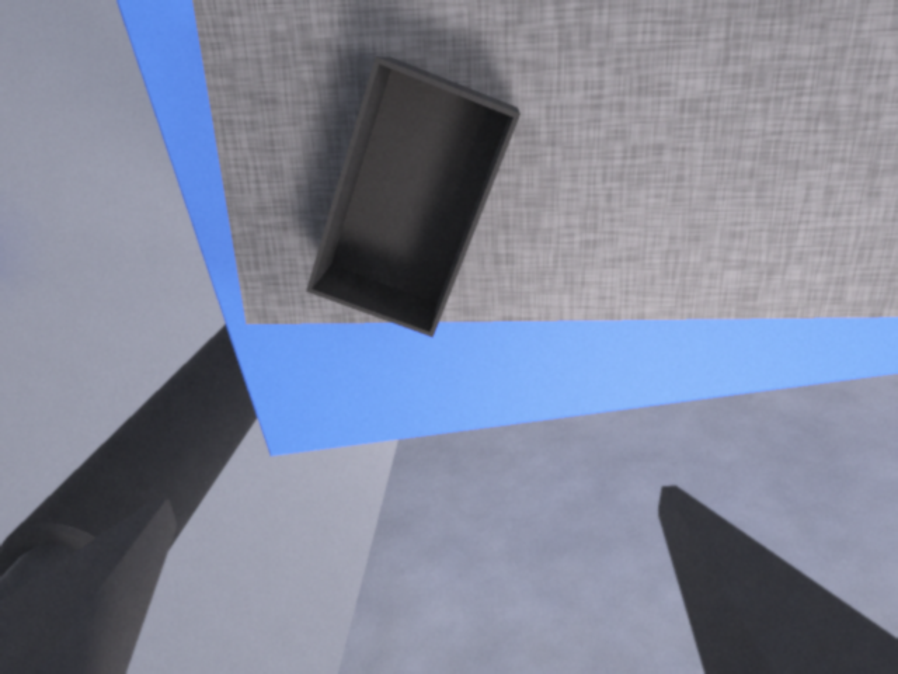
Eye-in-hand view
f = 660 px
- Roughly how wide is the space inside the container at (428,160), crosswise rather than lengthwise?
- approx. 6.0 cm
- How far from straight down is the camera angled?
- approx. 23 deg
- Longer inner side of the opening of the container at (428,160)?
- approx. 10.5 cm
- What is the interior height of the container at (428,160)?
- approx. 4.1 cm
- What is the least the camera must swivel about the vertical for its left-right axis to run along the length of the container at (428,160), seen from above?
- approx. 70 deg
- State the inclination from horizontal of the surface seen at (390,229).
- approx. 0 deg
